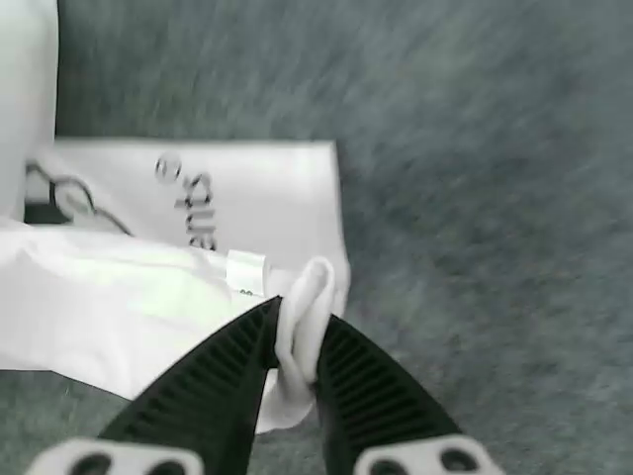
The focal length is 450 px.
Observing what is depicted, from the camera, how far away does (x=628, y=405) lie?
27.5 centimetres

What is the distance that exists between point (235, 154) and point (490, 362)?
19.1 cm

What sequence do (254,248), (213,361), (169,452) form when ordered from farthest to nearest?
1. (254,248)
2. (213,361)
3. (169,452)

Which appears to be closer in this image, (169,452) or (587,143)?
(169,452)

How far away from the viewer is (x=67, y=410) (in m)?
0.250

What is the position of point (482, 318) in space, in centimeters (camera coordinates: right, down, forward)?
(10.0, 5.0, 26.5)

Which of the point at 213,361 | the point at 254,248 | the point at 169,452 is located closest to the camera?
the point at 169,452

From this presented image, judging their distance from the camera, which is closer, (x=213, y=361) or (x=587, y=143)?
(x=213, y=361)

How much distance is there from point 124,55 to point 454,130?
0.606 ft

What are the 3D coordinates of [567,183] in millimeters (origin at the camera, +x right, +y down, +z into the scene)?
(149, -29, 263)

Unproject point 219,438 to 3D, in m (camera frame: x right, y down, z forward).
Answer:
(-0.016, 0.036, 0.080)

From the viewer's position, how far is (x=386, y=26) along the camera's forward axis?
0.249 meters

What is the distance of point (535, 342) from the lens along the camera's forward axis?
0.881 ft

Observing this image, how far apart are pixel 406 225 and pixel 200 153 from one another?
12.2 cm

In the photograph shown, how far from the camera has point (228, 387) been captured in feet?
0.307

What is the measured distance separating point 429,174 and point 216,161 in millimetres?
120

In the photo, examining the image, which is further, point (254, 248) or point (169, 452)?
point (254, 248)

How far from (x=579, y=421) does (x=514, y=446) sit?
4.3cm

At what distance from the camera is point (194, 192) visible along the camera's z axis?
23.3 cm

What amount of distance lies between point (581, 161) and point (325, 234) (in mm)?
155

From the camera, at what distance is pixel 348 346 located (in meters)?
0.111

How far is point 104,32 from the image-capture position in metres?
0.238

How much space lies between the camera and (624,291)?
27.0cm
